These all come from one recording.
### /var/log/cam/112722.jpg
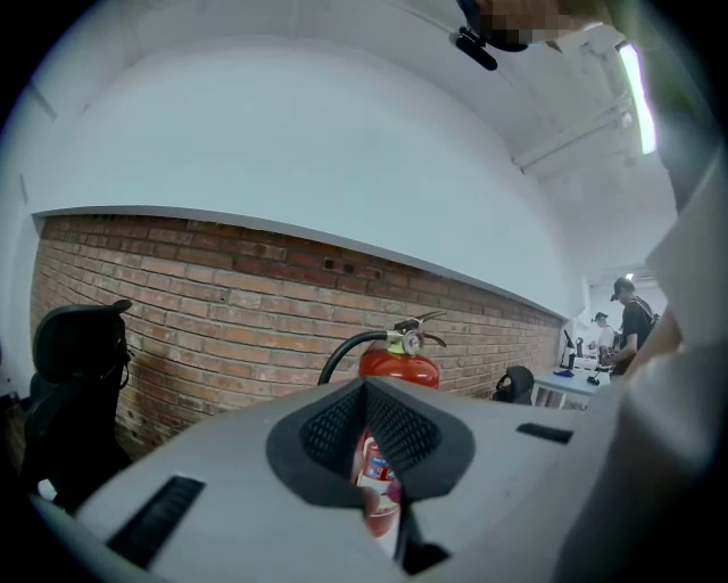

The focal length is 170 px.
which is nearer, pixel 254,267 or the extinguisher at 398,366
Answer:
The extinguisher at 398,366 is closer.
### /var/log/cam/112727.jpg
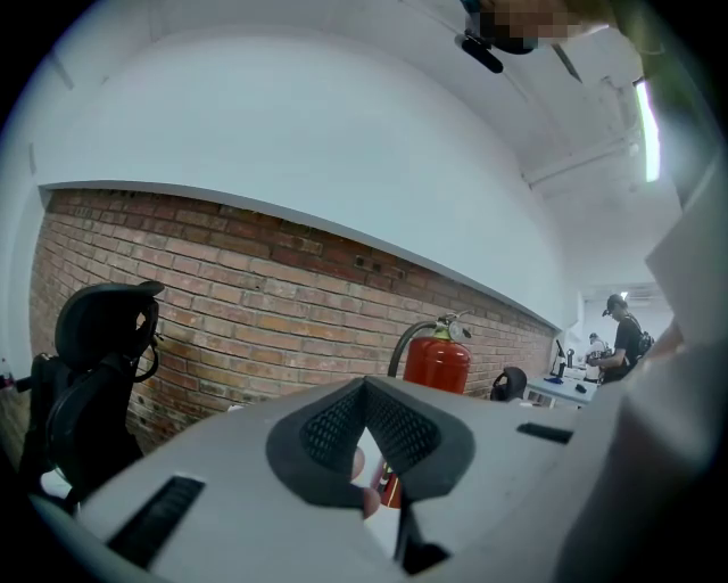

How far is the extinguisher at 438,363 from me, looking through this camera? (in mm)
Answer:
I'd estimate 281 mm.
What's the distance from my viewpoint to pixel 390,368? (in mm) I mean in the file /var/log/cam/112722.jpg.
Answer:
Approximately 223 mm.
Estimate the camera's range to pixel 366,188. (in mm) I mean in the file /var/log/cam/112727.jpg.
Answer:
Close to 525 mm.
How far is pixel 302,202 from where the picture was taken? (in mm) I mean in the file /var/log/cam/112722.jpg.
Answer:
447 mm, roughly.
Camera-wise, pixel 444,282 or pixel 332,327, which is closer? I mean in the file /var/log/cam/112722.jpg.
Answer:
That would be pixel 332,327.
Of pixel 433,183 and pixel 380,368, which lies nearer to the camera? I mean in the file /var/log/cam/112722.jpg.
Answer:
The nearer one is pixel 380,368.
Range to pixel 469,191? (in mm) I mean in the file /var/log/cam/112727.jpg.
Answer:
That's 729 mm.
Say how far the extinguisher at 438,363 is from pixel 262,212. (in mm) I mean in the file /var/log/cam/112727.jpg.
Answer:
About 642 mm.
